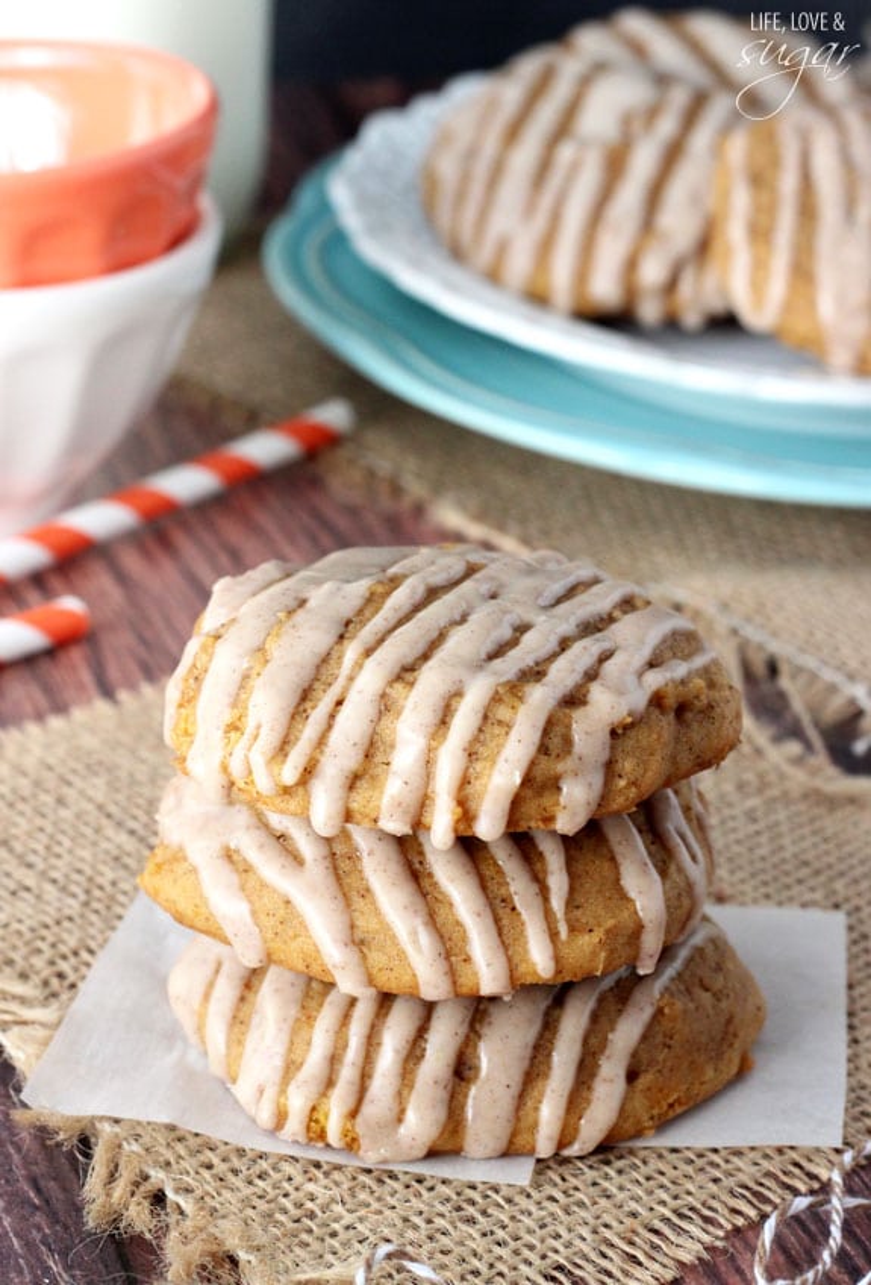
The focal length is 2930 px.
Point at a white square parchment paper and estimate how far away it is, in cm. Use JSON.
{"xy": [182, 1088], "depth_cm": 39.9}
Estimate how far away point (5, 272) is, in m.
0.51
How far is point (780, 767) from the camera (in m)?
0.48
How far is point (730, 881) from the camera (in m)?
0.45
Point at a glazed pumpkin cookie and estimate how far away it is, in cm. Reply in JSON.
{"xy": [474, 1052], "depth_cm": 38.9}
